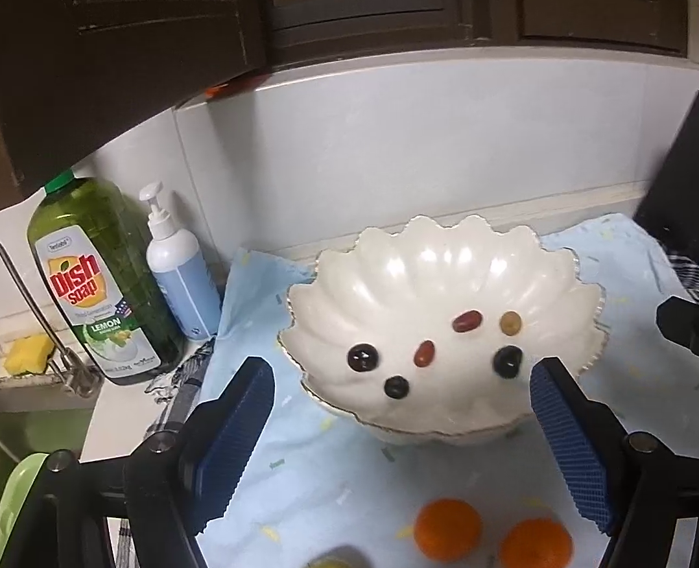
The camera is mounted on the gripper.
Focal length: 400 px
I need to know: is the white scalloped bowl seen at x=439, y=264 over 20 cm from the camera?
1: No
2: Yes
2: Yes
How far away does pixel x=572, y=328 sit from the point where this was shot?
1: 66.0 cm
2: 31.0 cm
2: 31.0 cm
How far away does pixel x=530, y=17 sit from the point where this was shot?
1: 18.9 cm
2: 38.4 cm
2: 38.4 cm
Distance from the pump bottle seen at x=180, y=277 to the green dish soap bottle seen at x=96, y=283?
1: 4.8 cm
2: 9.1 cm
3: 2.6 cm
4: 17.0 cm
2: 9.1 cm
